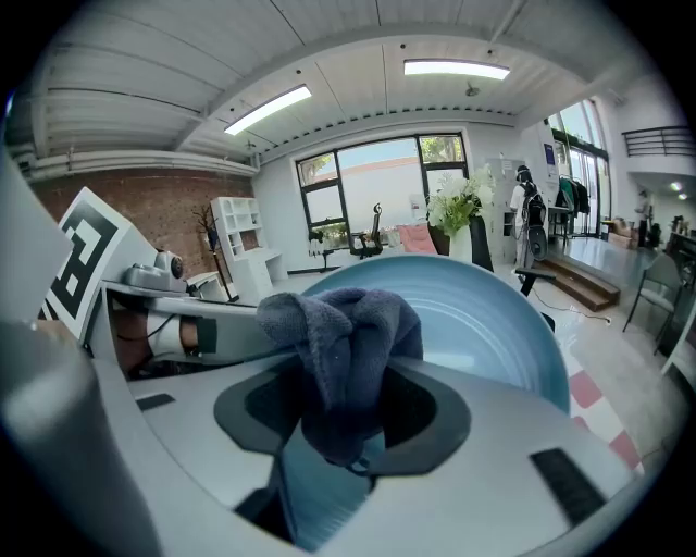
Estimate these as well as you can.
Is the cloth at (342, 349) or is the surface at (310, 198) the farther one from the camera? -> Farther: the surface at (310, 198)
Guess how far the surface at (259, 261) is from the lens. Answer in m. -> The camera is 2.794 m from the surface at (259, 261).
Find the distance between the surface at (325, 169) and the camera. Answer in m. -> 3.090 m or so.
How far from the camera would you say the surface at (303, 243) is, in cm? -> Its depth is about 349.6 cm.
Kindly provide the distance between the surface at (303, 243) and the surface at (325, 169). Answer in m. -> It's about 1.649 m.
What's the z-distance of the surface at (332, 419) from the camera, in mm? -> Close to 71 mm.
